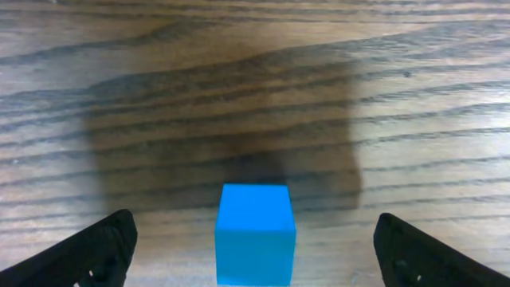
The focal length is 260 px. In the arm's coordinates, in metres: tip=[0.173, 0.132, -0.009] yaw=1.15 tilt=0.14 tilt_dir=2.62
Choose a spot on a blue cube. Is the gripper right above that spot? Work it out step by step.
Blue cube: at (255, 233)
Going straight down, the gripper lands at: (254, 226)
Error right in the image ≈ 0.000 m
Error up in the image ≈ 0.009 m (measured parallel to the ground, though from here the point appears below the landing spot)
Image right, in the arm's axes = (cos(yaw), sin(yaw)) = (cos(1.15), sin(1.15)) = (0.408, 0.913)
Image up, in the arm's axes = (-sin(yaw), cos(yaw)) = (-0.913, 0.408)
Move = error right × image right + error up × image up = 0.000 × (0.408, 0.913) + 0.009 × (-0.913, 0.408) = (-0.008, 0.004) m
Target = tip + move = (0.173, 0.132) + (-0.008, 0.004) = (0.165, 0.136) m
Length of the move = √((-0.008)² + 0.004²) = 0.009 m
Lined up (within 0.02 m)? 0.009 < 0.02, so yes
